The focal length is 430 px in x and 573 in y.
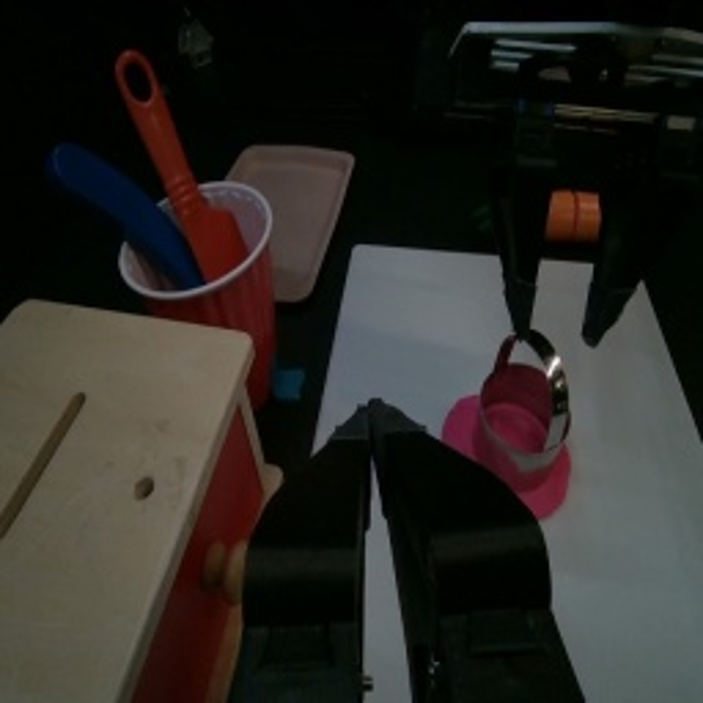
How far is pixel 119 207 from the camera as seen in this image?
0.25 meters

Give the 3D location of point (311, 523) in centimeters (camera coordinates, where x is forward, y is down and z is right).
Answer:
(7.9, 2.3, -0.8)

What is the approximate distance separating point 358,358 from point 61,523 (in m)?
0.22

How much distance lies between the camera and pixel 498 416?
0.936 ft

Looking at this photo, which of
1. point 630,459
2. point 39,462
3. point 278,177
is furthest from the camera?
point 278,177

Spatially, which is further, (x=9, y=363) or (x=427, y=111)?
(x=427, y=111)

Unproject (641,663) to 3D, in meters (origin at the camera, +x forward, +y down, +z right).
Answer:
(0.226, 0.122, 0.153)

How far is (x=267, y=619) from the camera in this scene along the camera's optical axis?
7.0 centimetres

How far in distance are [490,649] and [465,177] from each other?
1.552ft

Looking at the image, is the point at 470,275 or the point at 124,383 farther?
the point at 470,275

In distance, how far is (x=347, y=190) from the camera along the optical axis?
48.6cm

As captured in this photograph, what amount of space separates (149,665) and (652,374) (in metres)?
0.36

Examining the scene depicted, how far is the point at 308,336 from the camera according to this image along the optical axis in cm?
36.8

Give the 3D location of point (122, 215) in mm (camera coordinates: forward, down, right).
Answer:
(253, -64, -138)

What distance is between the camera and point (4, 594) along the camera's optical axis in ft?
0.50

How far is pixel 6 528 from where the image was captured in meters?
0.17

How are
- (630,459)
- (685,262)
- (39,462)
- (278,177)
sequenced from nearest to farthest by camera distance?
(39,462)
(630,459)
(685,262)
(278,177)

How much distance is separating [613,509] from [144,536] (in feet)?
0.89

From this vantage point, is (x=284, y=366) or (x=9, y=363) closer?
(x=9, y=363)

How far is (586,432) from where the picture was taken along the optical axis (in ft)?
0.99

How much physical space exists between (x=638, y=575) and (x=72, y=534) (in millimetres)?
293

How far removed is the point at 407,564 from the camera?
11.0 cm

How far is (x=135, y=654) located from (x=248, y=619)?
102 millimetres
